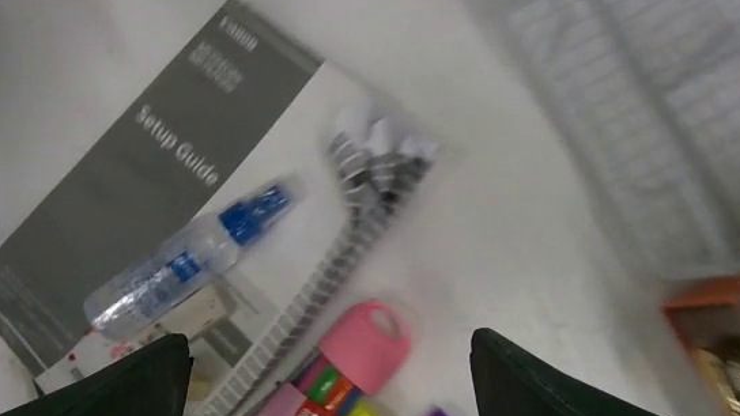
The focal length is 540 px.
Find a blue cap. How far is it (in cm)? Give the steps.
Location: (250, 216)
Edge pixels: (228, 233), (286, 192)
Size in pixels = sqrt((286 - 228)**2 + (233 - 192)**2) = 71 px
Actual size ~ 3.9 cm
Depth = focal length * actual size / size in pixels = 540 * 3.9 / 71 = 29.7 cm
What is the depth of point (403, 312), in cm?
31.6
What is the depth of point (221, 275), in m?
0.312
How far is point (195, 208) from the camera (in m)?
0.327
